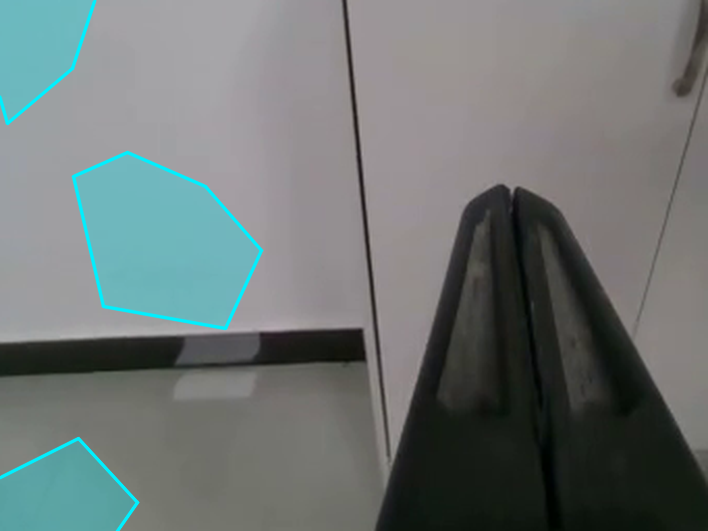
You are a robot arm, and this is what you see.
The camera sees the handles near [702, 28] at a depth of 30 centimeters.
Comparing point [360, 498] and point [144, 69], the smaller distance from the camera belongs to point [144, 69].
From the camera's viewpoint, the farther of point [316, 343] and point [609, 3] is point [316, 343].
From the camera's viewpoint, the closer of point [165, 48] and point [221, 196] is point [165, 48].
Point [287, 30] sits 50 centimeters from the camera.
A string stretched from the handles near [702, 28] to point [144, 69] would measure 40 centimeters.
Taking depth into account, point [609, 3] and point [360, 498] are 53 centimeters apart.
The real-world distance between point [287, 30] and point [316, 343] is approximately 37 centimeters.
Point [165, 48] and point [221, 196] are 14 centimeters apart.
